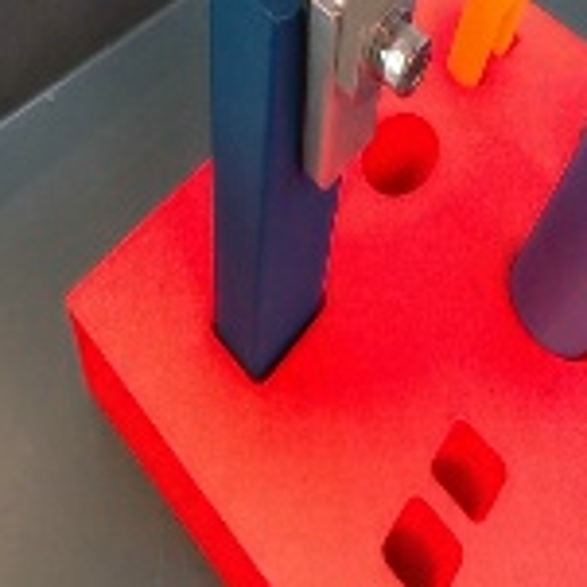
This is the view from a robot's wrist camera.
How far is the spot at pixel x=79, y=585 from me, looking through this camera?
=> I'd estimate 20.2 cm.
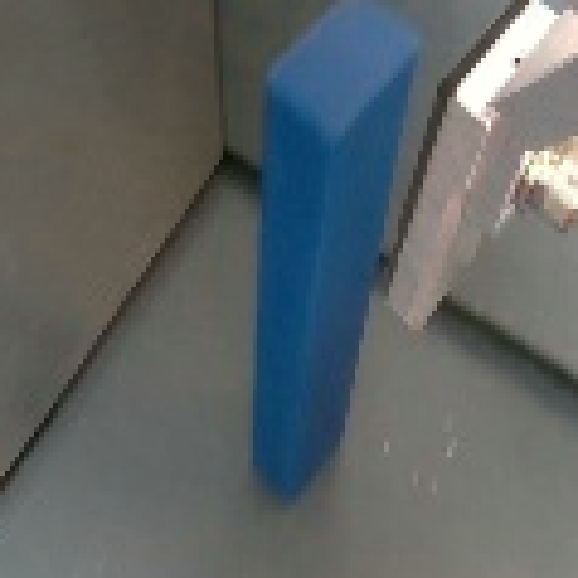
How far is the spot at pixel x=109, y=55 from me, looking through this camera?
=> I'd estimate 30.5 cm.
